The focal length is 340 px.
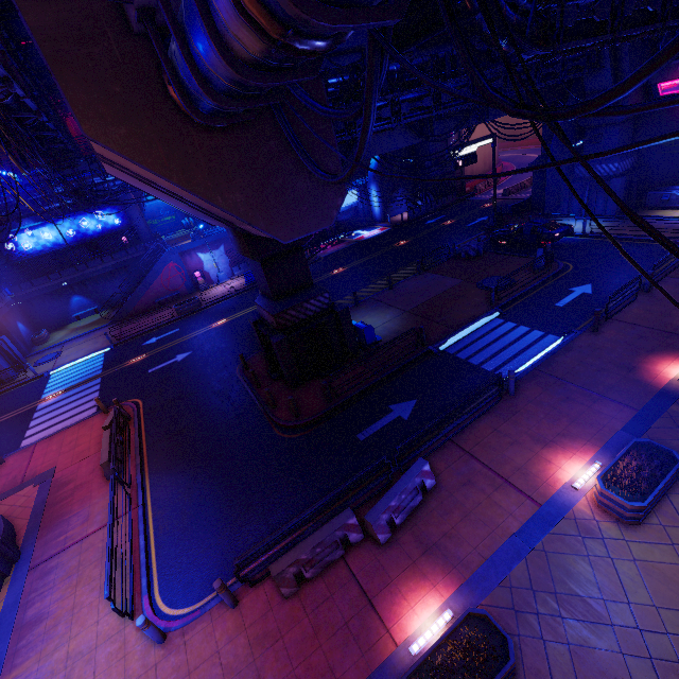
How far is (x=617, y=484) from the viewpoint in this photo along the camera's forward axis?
8.30 metres

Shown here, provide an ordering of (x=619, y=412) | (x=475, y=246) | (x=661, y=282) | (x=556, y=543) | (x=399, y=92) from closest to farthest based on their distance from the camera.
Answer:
(x=556, y=543), (x=619, y=412), (x=399, y=92), (x=661, y=282), (x=475, y=246)

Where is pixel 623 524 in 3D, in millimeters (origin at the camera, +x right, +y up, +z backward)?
(6896, -4499, -8250)

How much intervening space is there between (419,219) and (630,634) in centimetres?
3876

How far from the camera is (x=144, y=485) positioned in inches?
534

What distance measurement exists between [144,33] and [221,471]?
42.7 feet

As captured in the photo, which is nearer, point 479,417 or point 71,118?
point 479,417

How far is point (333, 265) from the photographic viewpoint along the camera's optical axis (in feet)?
106

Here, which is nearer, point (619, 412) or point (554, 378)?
point (619, 412)

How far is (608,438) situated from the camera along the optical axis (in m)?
10.3

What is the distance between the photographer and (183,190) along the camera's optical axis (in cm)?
889

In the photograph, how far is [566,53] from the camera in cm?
926

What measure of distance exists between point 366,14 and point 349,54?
14.6 m

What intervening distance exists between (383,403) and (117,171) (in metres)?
13.4

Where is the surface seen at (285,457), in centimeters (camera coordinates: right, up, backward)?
(-205, -453, -1300)

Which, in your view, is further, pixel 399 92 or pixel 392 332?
pixel 392 332

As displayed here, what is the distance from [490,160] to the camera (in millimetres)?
47719

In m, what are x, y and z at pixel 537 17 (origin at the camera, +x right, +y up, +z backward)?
(4.42, 7.19, -7.58)

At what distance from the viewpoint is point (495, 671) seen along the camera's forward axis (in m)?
6.15

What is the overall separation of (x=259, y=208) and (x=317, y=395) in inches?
349

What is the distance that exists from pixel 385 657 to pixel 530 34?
44.6 ft

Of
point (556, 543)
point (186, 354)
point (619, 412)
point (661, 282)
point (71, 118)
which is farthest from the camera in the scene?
point (71, 118)

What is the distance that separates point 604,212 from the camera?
25.4 meters
